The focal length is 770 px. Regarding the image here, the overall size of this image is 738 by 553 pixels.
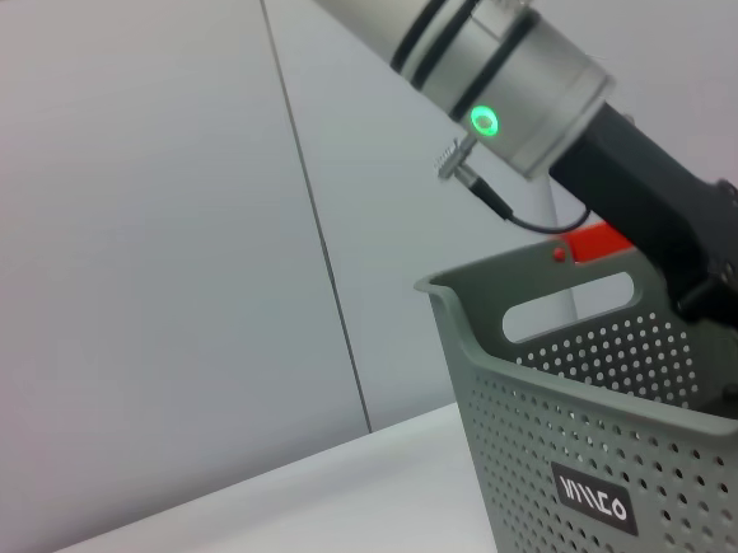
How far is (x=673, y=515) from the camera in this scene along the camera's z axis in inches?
12.01

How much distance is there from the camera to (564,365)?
21.70 inches

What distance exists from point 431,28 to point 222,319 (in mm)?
508

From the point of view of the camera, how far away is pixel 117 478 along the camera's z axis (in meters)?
0.781

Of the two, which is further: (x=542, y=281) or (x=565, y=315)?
(x=565, y=315)

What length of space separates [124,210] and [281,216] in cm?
15.8

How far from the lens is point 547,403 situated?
0.367m

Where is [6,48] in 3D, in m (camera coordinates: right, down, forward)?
(-0.335, -0.211, 0.722)

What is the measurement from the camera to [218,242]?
31.36 inches

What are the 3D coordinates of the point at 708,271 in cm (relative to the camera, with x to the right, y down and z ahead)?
(17.0, -0.3, 39.1)

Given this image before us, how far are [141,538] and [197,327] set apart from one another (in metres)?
0.209

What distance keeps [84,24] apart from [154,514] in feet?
1.597

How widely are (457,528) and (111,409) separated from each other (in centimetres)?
38.2

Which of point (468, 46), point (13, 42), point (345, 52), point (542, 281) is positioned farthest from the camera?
point (345, 52)

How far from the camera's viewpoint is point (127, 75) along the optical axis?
2.479 feet

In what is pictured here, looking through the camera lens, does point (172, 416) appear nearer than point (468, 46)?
No

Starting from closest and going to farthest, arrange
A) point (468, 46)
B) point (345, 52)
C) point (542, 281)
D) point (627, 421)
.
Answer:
point (627, 421), point (468, 46), point (542, 281), point (345, 52)

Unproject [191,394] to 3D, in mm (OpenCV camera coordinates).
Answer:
(-184, 123, 800)

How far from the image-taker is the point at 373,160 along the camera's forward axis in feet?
2.761

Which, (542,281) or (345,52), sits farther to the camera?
(345,52)

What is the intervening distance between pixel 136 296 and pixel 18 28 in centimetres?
27.2

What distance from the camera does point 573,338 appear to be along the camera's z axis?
555 millimetres

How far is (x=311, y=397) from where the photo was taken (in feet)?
2.774
